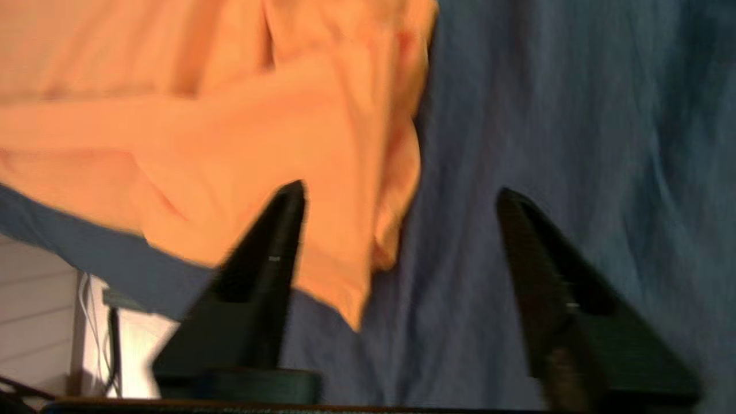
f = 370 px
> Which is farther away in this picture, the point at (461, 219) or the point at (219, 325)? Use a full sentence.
Of the pair the point at (461, 219) and the point at (219, 325), the one farther out is the point at (461, 219).
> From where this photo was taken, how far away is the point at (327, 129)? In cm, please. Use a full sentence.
Along the camera's viewing axis, the point at (327, 129) is 19.0 centimeters out.
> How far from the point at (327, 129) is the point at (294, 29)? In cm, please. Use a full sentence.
A string stretched from the point at (294, 29) to the point at (327, 129) would measure 6.3 centimeters.
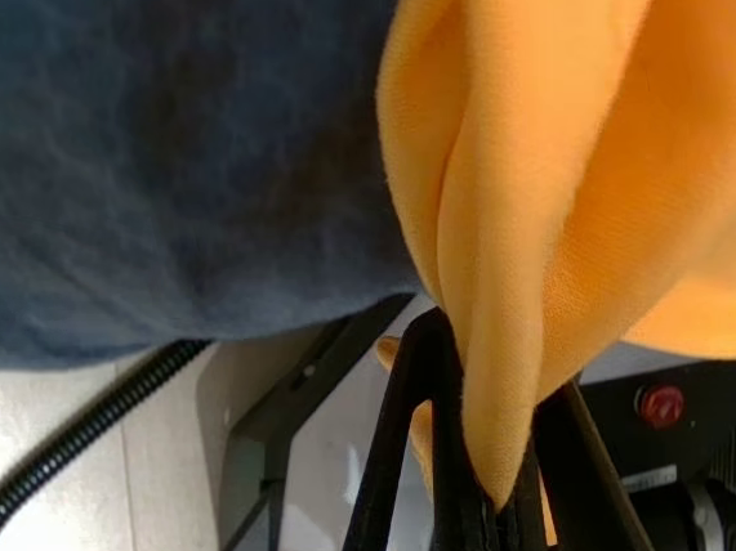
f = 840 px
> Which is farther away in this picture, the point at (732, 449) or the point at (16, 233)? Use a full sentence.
Of the pair the point at (732, 449) and the point at (16, 233), the one farther out is the point at (732, 449).
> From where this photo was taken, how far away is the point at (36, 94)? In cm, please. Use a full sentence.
Along the camera's viewing axis, the point at (36, 94) is 8.9 centimeters out.
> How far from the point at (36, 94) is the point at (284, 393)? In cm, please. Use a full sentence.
A string stretched from the point at (284, 393) to the point at (36, 94) would measure 39.9 centimeters.
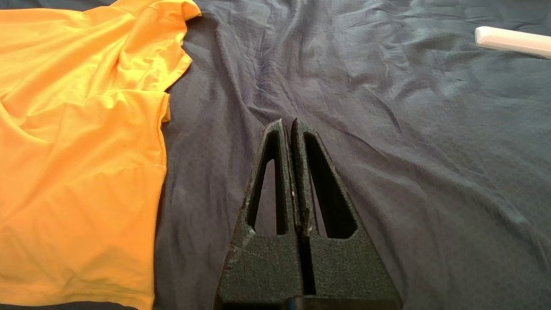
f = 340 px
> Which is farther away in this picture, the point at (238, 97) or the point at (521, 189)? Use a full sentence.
Of the pair the point at (238, 97) and the point at (521, 189), the one farther out is the point at (238, 97).
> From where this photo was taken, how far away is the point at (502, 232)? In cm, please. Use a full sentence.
Along the camera's viewing axis, the point at (502, 232) is 29.8 centimeters out.
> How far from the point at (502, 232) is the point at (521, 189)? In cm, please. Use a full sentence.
A string stretched from the point at (521, 189) to the point at (502, 232) would measure 5.7 centimeters.
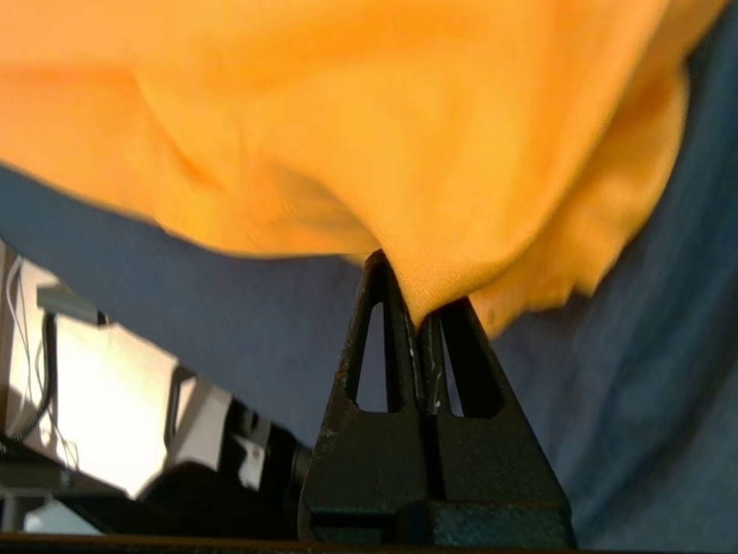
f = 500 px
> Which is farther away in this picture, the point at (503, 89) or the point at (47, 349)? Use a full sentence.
Of the pair the point at (503, 89) and the point at (47, 349), the one farther out is the point at (47, 349).
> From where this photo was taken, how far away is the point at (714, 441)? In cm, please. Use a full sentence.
Along the camera's viewing axis, the point at (714, 441) is 13.5 centimeters out.
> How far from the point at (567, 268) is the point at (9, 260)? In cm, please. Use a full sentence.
A string stretched from the point at (9, 260) to the point at (567, 268) would measure 148.8 centimeters.
